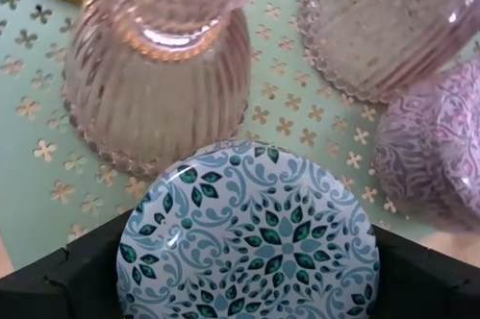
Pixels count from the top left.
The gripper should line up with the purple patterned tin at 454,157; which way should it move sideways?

right

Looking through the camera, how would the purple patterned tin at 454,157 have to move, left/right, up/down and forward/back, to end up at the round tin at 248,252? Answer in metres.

0.065 left, 0.023 down, 0.019 back

